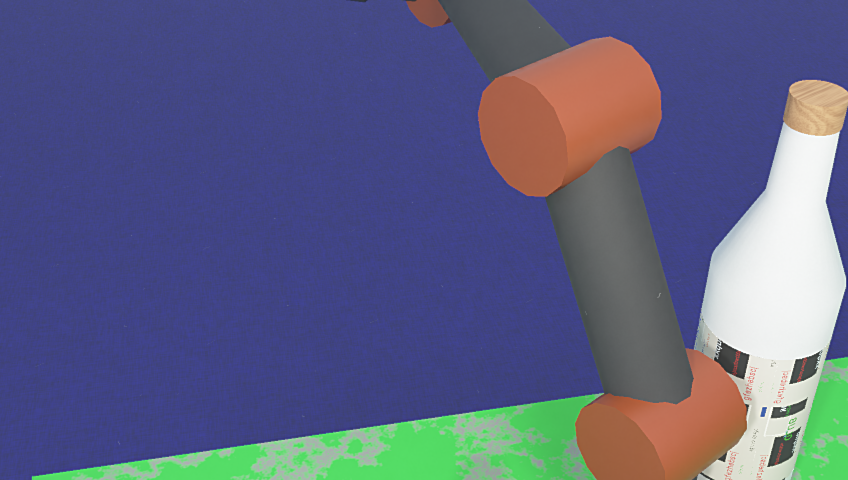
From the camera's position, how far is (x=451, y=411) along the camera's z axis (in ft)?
5.720

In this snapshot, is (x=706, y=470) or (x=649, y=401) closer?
(x=649, y=401)

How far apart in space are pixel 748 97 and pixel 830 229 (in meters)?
2.172

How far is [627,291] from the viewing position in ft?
1.795

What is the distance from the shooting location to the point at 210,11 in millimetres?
3106

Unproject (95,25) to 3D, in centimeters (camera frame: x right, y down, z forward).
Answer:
(-95.0, -62.0, 303.0)

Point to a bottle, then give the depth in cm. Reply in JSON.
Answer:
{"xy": [779, 291], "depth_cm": 57.9}

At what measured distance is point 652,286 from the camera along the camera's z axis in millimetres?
552

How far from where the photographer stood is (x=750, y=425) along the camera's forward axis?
632mm

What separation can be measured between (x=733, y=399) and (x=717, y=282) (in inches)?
2.70

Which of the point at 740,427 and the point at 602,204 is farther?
the point at 740,427

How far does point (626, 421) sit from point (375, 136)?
198.1 centimetres

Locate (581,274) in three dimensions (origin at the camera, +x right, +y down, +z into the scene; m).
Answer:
(0.083, 0.018, 0.554)

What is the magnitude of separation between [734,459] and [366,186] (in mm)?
1711

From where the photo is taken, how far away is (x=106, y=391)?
1.789m

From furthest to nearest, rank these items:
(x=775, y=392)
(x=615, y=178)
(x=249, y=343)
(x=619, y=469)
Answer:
(x=249, y=343)
(x=775, y=392)
(x=619, y=469)
(x=615, y=178)

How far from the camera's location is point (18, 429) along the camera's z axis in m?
1.717

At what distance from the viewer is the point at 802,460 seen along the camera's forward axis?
0.737 meters
